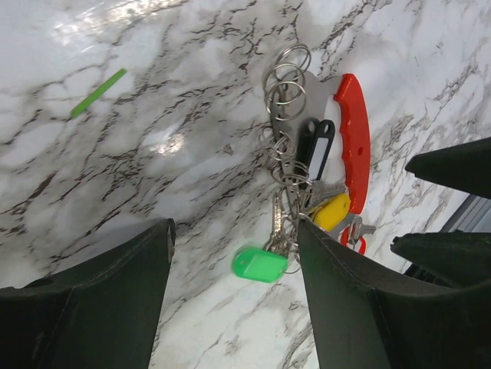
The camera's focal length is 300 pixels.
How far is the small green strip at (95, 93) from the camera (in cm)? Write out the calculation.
True size ≈ 2.8 cm
Opposite edges: (71, 115), (125, 69)
Apparent size = √((125 - 71)² + (115 - 69)²) = 71 px
Depth = focal length × true size / apparent size = 300 × 2.8 / 71 = 11.8 cm
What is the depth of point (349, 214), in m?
0.251
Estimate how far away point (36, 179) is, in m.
0.112
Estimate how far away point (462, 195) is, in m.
0.443
